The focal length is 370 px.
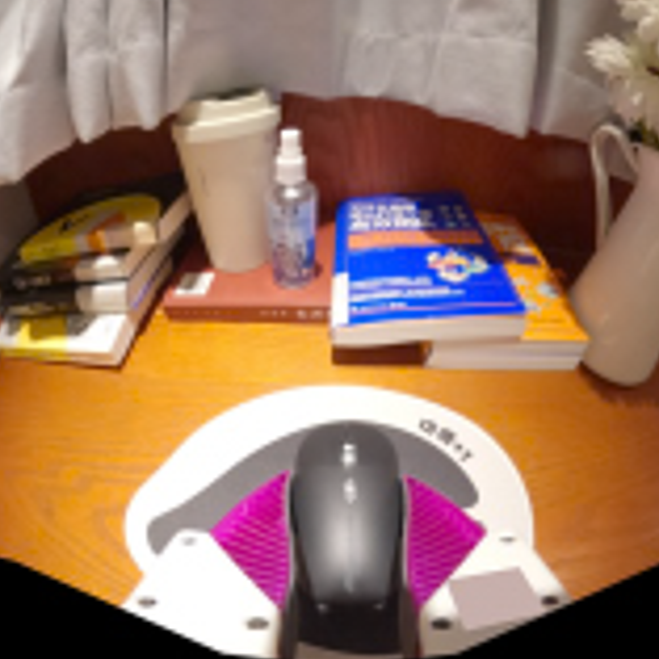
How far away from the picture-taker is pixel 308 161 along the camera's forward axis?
377mm

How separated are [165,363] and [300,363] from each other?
0.118m

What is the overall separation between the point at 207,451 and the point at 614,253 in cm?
36.3

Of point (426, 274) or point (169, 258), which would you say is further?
point (169, 258)

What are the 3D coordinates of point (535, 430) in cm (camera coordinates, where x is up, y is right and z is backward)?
(-7.7, 15.8, -24.3)

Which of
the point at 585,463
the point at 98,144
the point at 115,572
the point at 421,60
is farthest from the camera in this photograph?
the point at 98,144

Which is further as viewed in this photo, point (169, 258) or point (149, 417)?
point (169, 258)

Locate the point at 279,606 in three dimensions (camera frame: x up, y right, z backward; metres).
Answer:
(-0.065, -0.012, -0.067)

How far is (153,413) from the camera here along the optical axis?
0.258 metres

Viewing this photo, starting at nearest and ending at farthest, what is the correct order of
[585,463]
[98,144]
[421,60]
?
[585,463] → [421,60] → [98,144]

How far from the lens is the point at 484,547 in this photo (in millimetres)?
87

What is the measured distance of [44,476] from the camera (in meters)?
0.206

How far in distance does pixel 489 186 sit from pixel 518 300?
0.202m

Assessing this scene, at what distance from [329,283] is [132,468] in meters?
0.225

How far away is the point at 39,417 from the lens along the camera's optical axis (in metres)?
0.246

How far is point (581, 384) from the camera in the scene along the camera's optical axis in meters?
0.271

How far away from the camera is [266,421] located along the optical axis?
25.3cm

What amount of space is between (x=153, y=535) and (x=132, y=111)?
0.282 m

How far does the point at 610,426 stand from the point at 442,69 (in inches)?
12.43

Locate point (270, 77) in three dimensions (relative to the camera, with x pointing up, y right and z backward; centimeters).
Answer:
(21.5, -5.2, -25.7)

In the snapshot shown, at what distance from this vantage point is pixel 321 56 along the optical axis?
0.250 m

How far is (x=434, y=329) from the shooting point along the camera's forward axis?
0.839 feet

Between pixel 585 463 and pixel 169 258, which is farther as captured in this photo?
pixel 169 258
